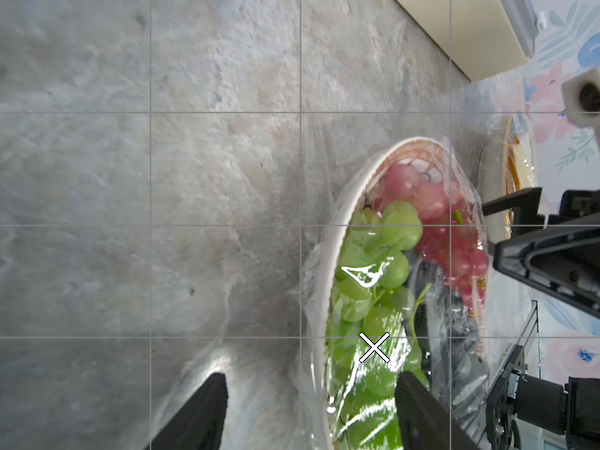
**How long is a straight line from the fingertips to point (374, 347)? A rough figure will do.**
Estimated at 37 mm.

